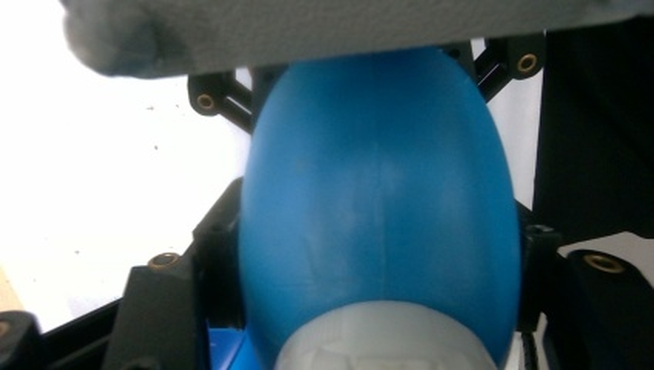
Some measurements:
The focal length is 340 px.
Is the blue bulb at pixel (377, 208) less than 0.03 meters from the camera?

nope

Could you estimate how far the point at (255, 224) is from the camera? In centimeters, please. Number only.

7.1

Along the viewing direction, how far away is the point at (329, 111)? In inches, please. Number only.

2.7

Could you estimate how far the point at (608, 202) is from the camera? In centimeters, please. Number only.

33.5

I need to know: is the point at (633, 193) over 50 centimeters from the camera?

nope

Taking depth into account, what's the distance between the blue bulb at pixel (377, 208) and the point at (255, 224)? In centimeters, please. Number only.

2.6

